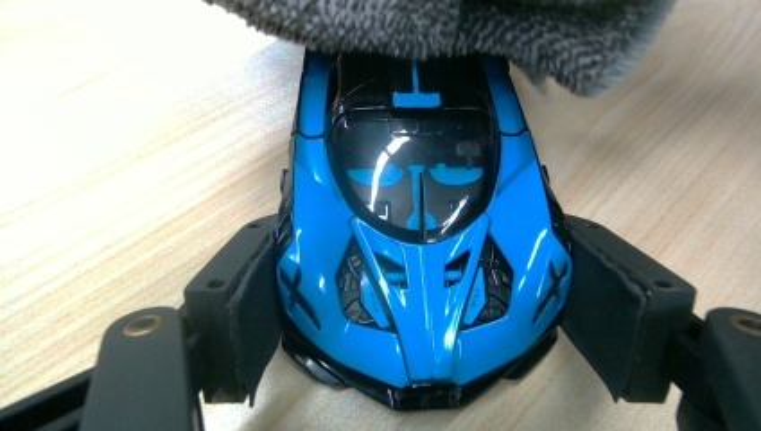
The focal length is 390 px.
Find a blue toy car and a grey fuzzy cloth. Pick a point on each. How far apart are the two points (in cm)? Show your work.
Blue toy car: at (424, 264), depth ≈ 7.6 cm
Grey fuzzy cloth: at (575, 40), depth ≈ 8.6 cm
Difference in the image plane ≈ 6.0 cm
Depth difference = 8.6 - 7.6 = 1.0 cm
Straight-line distance = sqrt(difference in the image plane^2 + depth difference^2) = sqrt(6.0^2 + 1.0^2) = 6.1 cm
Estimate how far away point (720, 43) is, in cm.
15.7
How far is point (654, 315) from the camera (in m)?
0.061
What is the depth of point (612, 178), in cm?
12.4
